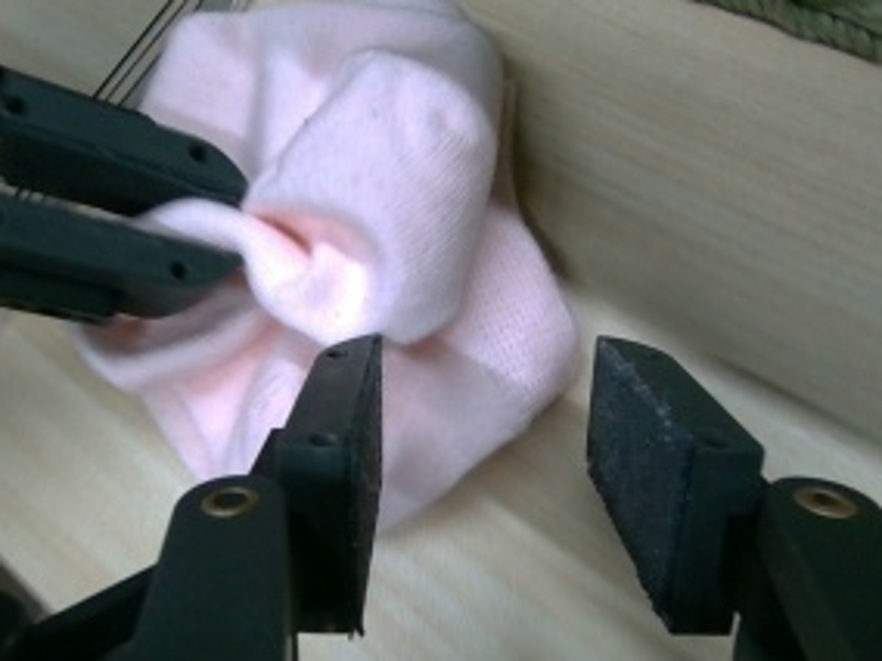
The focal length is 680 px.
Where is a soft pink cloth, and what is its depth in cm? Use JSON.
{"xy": [336, 91], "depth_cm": 9.6}
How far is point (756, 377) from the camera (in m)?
0.116
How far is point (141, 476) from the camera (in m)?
0.148
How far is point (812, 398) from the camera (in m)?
0.113
